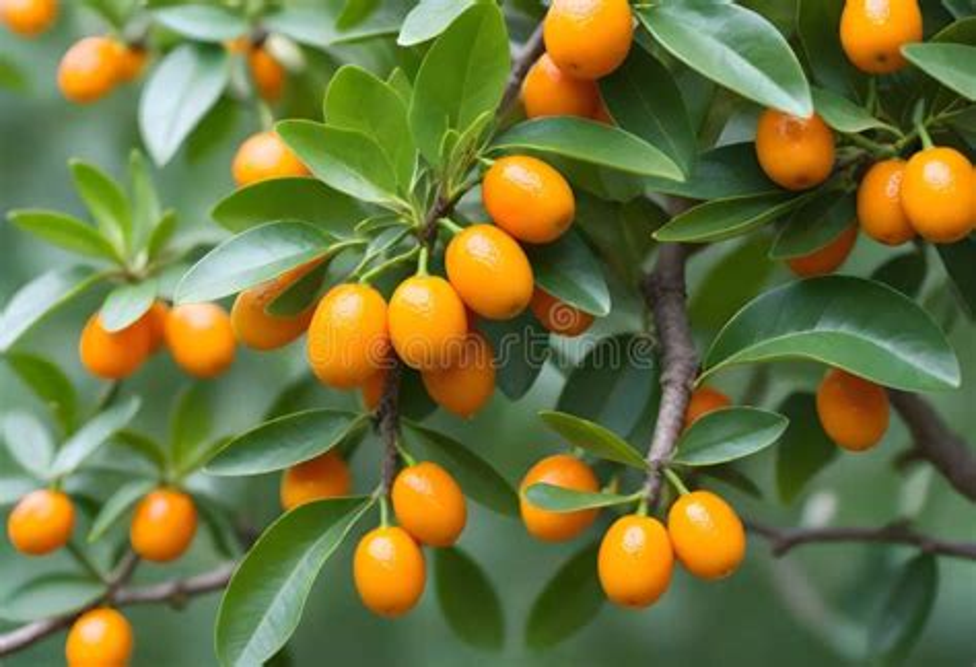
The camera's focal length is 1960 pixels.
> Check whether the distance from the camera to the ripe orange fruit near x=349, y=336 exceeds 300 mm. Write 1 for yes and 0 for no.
1
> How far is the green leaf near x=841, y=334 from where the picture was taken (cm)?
Roughly 61.8 cm from the viewpoint.
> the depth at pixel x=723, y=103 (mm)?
674 mm.
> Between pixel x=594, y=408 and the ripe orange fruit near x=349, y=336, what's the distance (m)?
I get 0.134 m.
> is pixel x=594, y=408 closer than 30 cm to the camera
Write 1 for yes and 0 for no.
0
